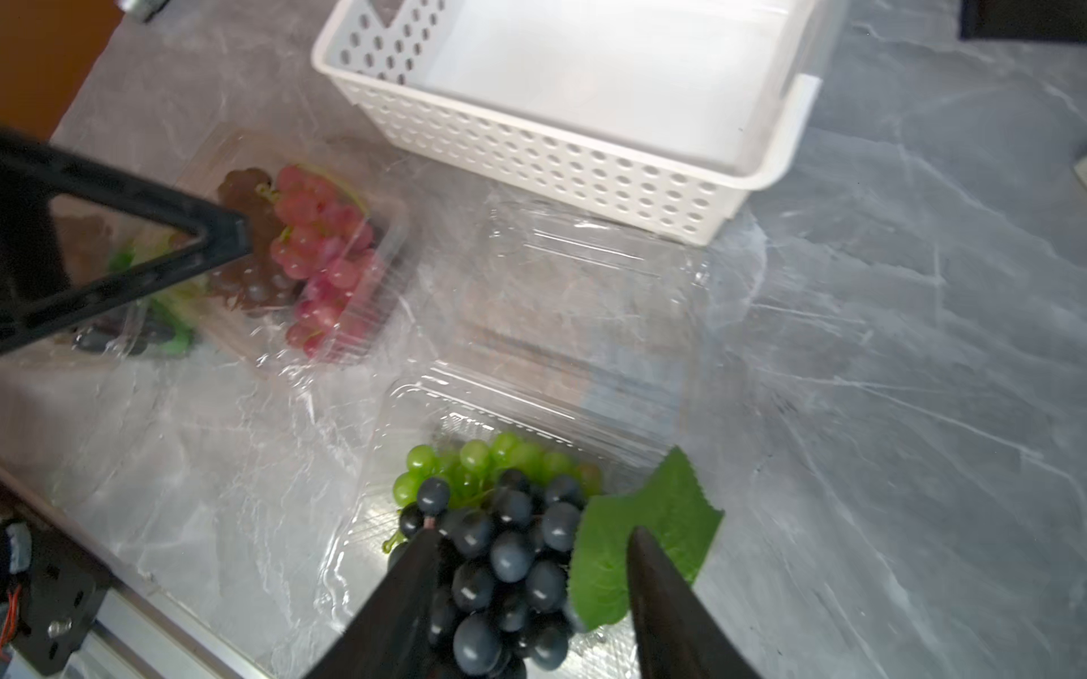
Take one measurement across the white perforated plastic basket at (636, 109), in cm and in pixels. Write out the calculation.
Real size ≈ 28.2 cm
Opposite edges: (374, 122), (805, 122)
Size in the image = 805 − 374 = 431 px
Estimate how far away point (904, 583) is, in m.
0.204
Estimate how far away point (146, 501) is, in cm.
30.5
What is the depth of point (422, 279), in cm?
30.1
